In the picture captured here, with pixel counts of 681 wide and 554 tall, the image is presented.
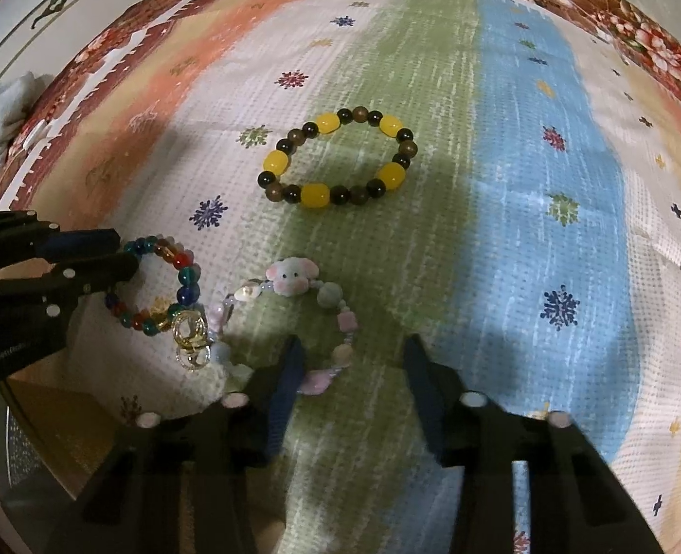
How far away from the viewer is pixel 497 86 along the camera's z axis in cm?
16.8

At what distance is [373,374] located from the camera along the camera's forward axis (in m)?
0.119

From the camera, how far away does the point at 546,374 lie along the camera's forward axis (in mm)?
109

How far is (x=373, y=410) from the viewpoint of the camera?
11.3 cm

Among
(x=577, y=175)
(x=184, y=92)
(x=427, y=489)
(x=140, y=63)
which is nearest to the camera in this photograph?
(x=427, y=489)

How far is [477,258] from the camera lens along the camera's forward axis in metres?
0.130

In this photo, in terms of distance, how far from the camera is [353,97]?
172mm

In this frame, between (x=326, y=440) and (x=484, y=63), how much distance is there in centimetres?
28.4

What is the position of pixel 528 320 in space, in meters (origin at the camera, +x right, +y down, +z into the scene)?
(0.087, 0.021, 0.118)

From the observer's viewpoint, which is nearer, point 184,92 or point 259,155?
point 259,155

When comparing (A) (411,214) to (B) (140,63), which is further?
(B) (140,63)

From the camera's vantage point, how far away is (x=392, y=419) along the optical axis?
0.366 feet

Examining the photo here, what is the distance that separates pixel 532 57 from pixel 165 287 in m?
0.356

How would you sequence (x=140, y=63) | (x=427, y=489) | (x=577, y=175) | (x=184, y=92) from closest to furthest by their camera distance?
(x=427, y=489) < (x=577, y=175) < (x=184, y=92) < (x=140, y=63)

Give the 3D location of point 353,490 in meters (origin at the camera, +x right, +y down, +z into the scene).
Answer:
(0.004, 0.090, 0.103)

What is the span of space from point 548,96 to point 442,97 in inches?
3.99

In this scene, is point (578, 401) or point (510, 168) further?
point (510, 168)

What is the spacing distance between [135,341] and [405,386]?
13.7cm

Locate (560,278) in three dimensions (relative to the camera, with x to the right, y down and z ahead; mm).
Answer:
(111, 1, 122)

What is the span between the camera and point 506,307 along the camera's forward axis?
121 millimetres

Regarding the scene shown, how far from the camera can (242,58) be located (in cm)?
20.1

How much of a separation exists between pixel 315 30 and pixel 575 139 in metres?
0.242

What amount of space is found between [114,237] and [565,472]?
0.756 feet
